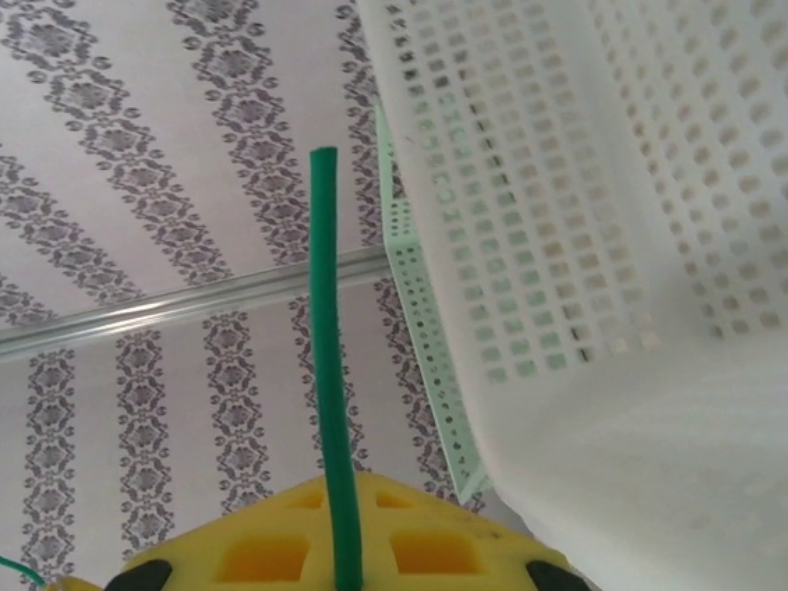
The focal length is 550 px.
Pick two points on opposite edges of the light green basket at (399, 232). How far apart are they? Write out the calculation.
Physical size: about 34.6 cm
Opposite edges: (378, 157), (473, 494)
Size in pixels = sqrt((473 - 378)^2 + (494 - 157)^2) = 350 px
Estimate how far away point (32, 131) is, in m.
0.511
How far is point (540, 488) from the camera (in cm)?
20.1
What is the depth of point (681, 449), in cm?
17.8
